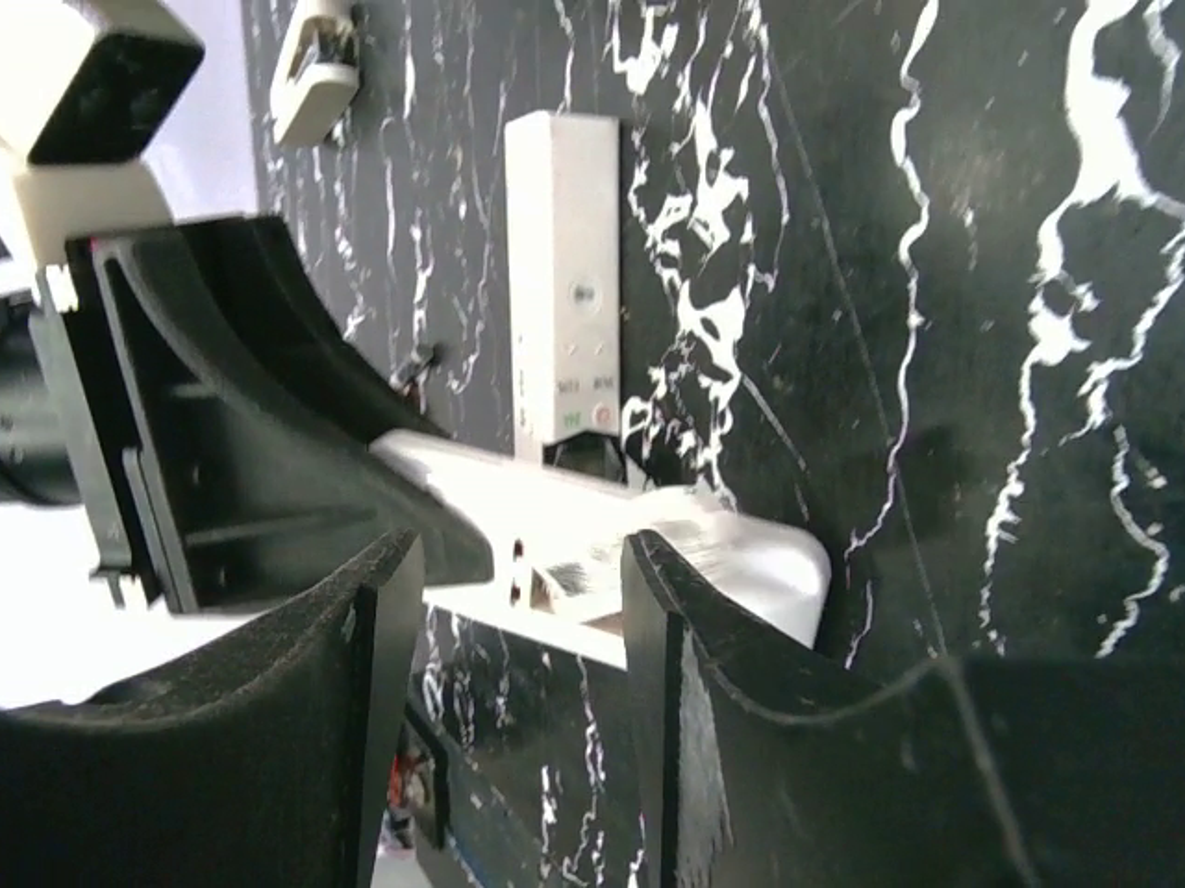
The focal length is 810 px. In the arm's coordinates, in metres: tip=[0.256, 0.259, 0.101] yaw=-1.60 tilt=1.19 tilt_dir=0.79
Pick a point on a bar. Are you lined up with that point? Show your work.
Bar: at (563, 278)
Going straight down, the gripper lands at: (843, 491)
Gap right in the image ≈ -0.091 m
Gap up in the image ≈ 0.051 m
Image right, in the arm's axes = (cos(yaw), sin(yaw)) = (cos(-1.60), sin(-1.60)) = (-0.029, -1.000)
Image up, in the arm's axes = (-sin(yaw), cos(yaw)) = (1.000, -0.029)
Move = gap right × image right + gap up × image up = -0.091 × (-0.029, -1.000) + 0.051 × (1.000, -0.029) = (0.054, 0.090) m
Target = tip + move = (0.256, 0.259) + (0.054, 0.090) = (0.310, 0.349) m
Distance to move = √(0.054² + 0.090²) = 0.105 m
Lined up (within 0.02 m)? 0.105 ≥ 0.02, so no
